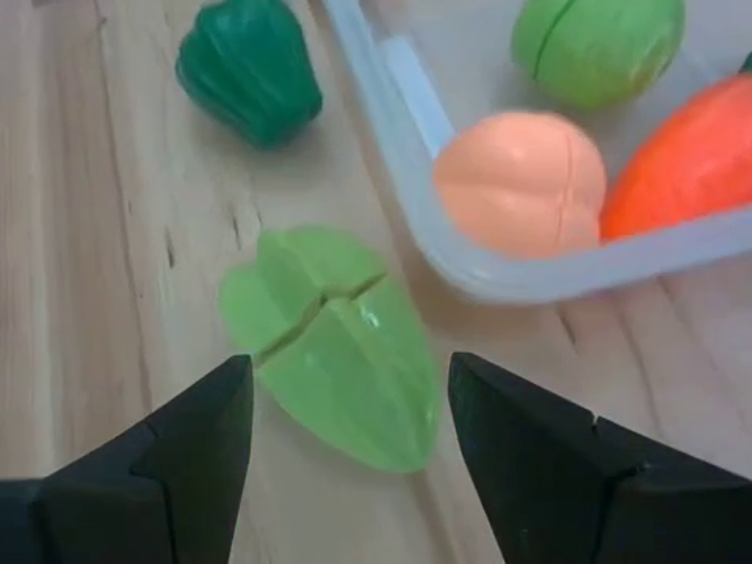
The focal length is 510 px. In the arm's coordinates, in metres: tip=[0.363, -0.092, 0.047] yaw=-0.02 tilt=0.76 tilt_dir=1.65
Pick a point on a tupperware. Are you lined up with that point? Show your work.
Tupperware: at (538, 274)
Where the gripper would land if it went straight down: (355, 394)
Gap right in the image ≈ 0.039 m
Gap up in the image ≈ 0.017 m
Image right, in the arm's axes = (cos(yaw), sin(yaw)) = (cos(-0.02), sin(-0.02)) = (1.000, -0.020)
Image up, in the arm's axes = (-sin(yaw), cos(yaw)) = (0.020, 1.000)
Move = gap right × image right + gap up × image up = 0.039 × (1.000, -0.020) + 0.017 × (0.020, 1.000) = (0.039, 0.016) m
Target = tip + move = (0.363, -0.092) + (0.039, 0.016) = (0.402, -0.076) m
Distance to move = √(0.039² + 0.016²) = 0.042 m
Lined up (within 0.02 m)? 0.042 ≥ 0.02, so no
